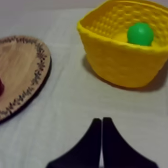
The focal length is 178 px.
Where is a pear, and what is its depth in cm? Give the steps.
Location: (140, 34)
Opposite edges: (127, 34), (153, 34)
Size in pixels = 153 - 127 = 26 px
Actual size ~ 5.8 cm
Depth = focal length * actual size / size in pixels = 178 * 5.8 / 26 = 39.7 cm
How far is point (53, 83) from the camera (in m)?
0.344
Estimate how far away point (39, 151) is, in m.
0.243
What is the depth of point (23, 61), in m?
0.379
